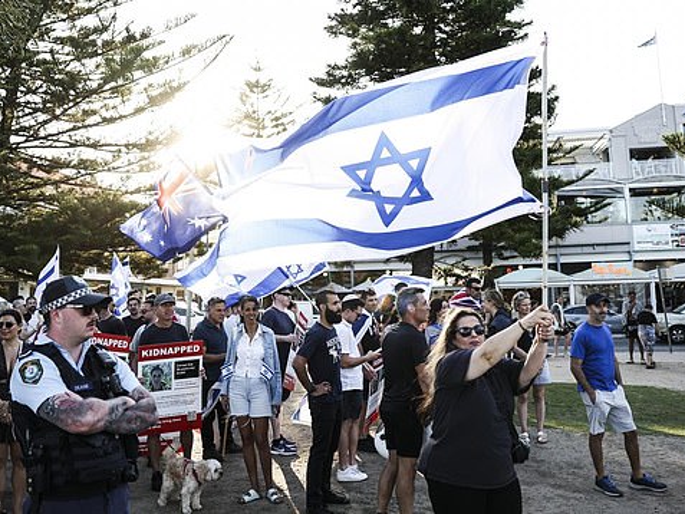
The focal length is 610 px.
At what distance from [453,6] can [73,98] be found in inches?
504

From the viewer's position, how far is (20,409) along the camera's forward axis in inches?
99.9

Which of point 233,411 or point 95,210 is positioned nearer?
point 233,411

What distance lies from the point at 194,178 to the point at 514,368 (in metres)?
6.16

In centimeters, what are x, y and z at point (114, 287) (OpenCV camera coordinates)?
(-405, 55, 1051)

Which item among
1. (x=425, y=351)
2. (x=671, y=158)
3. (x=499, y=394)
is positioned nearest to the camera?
(x=499, y=394)

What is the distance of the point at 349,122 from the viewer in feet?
16.7

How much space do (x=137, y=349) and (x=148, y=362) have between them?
1.46ft

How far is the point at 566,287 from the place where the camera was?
119 feet

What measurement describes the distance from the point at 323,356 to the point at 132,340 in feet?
10.4

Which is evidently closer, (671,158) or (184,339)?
(184,339)

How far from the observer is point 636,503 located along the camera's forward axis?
18.9ft

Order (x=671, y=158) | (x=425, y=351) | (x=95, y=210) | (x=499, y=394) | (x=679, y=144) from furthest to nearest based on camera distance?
1. (x=671, y=158)
2. (x=95, y=210)
3. (x=679, y=144)
4. (x=425, y=351)
5. (x=499, y=394)

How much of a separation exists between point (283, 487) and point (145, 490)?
55.4 inches

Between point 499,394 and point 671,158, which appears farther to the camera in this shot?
point 671,158

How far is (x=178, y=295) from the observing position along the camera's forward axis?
49.4 meters

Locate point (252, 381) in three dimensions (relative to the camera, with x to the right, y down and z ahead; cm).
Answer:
(-88, 120, 580)

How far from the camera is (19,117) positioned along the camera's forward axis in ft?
58.9

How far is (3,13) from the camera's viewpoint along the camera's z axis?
5087 mm

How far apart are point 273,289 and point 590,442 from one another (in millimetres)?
4572

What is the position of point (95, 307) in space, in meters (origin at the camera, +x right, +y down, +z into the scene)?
(-1.15, 0.24, 2.76)

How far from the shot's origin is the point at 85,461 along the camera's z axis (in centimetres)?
250

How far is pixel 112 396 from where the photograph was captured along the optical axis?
2733 mm
